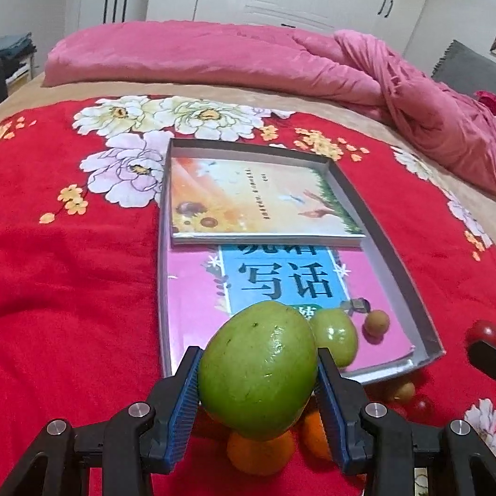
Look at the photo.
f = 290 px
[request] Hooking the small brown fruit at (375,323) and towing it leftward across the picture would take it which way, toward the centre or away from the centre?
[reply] toward the centre
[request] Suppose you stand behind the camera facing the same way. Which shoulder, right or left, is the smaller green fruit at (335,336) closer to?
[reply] right
